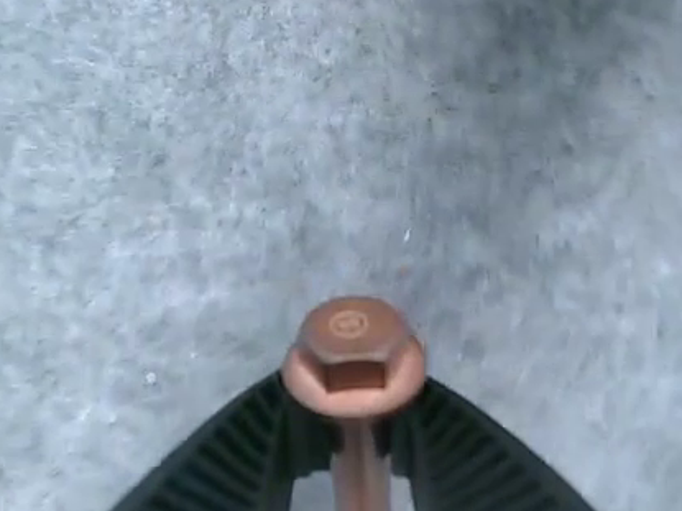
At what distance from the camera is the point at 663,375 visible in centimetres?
25.4

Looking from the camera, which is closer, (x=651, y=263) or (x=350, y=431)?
(x=350, y=431)

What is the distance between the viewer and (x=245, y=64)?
220mm

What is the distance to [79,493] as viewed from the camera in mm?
246

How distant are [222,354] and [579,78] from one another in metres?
0.142

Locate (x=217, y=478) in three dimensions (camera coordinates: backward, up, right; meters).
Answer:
(-0.094, -0.028, -0.015)

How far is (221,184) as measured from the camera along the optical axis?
227 mm

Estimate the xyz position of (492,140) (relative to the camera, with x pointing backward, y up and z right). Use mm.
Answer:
(-231, 36, 48)

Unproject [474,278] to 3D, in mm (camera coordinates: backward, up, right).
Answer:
(-240, -8, 44)

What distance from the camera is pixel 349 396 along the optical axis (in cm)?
10.2

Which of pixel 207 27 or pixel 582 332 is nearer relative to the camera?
pixel 207 27

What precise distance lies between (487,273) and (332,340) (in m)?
0.147

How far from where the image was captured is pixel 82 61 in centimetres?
21.6

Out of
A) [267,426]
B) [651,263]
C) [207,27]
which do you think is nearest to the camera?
[267,426]

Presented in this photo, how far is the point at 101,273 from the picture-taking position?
230mm

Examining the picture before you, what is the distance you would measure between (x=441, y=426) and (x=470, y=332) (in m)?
0.145

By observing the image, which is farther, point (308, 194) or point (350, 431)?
point (308, 194)

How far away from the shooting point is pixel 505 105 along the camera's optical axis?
0.229m

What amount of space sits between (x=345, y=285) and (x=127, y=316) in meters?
0.068

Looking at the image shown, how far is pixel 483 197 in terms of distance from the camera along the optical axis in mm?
235

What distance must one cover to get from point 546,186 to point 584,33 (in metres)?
0.048

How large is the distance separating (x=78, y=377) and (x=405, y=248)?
0.358 ft

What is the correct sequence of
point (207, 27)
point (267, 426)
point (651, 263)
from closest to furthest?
1. point (267, 426)
2. point (207, 27)
3. point (651, 263)
